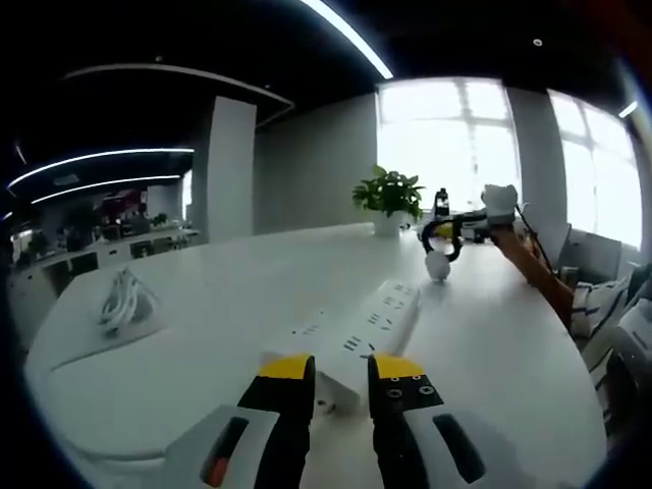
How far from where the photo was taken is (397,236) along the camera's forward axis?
3.380 ft

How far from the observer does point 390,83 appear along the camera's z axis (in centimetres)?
202.7

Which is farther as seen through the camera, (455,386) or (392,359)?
(455,386)

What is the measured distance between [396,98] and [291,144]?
1.760 m

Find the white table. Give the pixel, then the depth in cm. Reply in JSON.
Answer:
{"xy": [204, 387], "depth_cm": 12.6}

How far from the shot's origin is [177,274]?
1.367 ft

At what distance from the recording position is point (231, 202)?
2.558 metres

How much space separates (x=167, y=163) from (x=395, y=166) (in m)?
4.903

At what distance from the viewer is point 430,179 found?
2138 millimetres

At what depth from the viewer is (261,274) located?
1.434ft

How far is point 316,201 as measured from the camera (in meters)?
2.988

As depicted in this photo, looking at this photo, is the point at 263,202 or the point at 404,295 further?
the point at 263,202

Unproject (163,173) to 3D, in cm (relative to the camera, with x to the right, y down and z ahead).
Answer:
(-409.6, -199.9, 358.7)

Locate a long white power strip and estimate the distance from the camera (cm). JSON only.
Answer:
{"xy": [369, 324], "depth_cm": 18.4}

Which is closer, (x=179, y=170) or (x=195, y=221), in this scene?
(x=195, y=221)

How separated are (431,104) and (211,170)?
9.191 feet

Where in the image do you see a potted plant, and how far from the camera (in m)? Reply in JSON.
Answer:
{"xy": [387, 194], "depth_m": 0.987}

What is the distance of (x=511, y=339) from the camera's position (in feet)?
0.564

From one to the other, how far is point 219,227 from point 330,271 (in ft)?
8.332

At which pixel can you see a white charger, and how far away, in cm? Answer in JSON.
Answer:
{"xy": [438, 265], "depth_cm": 37.3}

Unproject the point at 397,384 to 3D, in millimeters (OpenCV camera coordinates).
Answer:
(25, 52, 75)
